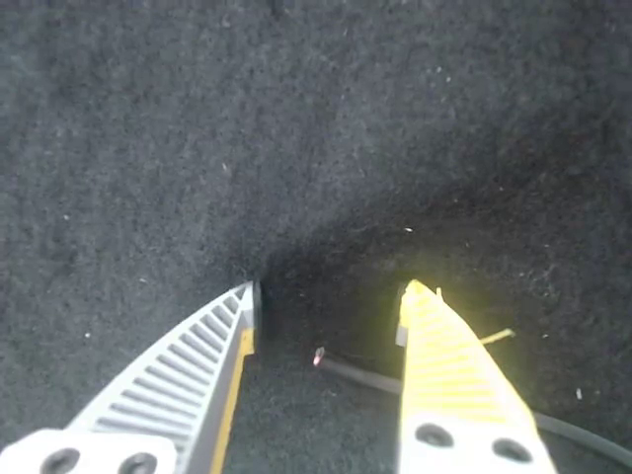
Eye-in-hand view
By my estimate, point (193, 95) is 109 millimeters from the camera.
The distance from the camera to point (399, 183) is 113 millimeters.
From where the picture was taken, point (577, 279) is about 119 millimeters away.
The actual distance between point (46, 63) and point (399, 183) is close to 90 millimeters.
